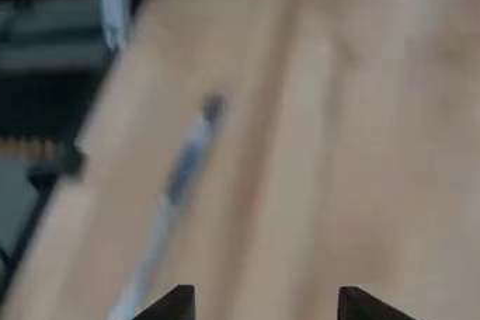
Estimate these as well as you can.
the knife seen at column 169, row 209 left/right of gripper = left
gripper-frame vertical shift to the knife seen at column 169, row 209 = down: 0.057 m
